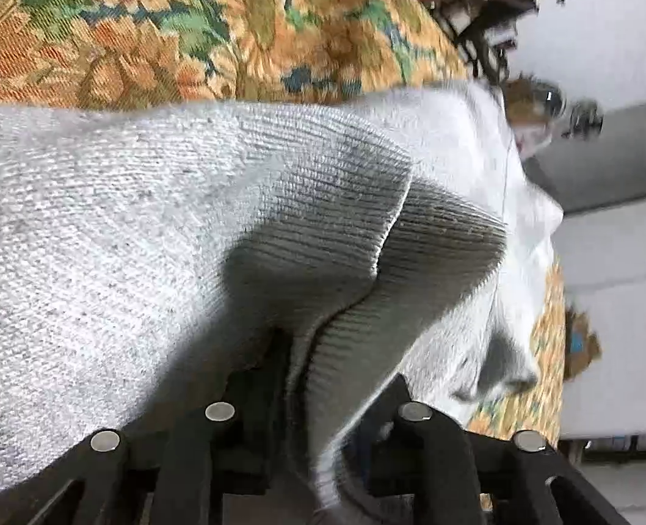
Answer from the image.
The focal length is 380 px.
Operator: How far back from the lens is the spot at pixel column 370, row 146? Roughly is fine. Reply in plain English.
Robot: Roughly 11 centimetres.
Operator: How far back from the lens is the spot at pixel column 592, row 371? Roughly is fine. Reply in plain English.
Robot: Roughly 286 centimetres.
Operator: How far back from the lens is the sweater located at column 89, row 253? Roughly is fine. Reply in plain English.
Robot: Roughly 9 centimetres.
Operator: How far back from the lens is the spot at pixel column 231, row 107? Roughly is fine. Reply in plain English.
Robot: Roughly 10 centimetres.
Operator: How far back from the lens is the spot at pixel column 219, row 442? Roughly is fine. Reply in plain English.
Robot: Roughly 7 centimetres.
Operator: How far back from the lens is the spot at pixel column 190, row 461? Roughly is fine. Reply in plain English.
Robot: Roughly 6 centimetres.
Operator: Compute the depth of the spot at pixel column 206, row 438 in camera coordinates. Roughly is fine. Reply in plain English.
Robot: Roughly 7 centimetres from the viewpoint.
